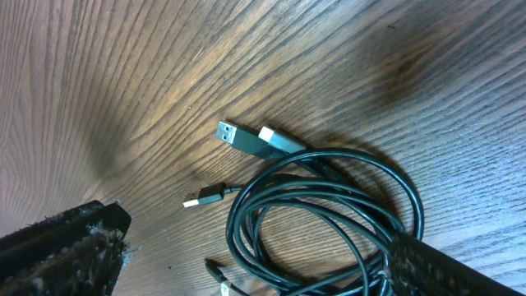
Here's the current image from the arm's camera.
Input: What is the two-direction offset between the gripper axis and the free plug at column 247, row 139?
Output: Left: 8 mm and up: 7 mm
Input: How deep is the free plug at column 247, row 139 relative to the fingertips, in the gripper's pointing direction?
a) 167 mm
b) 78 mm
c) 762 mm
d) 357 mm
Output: b
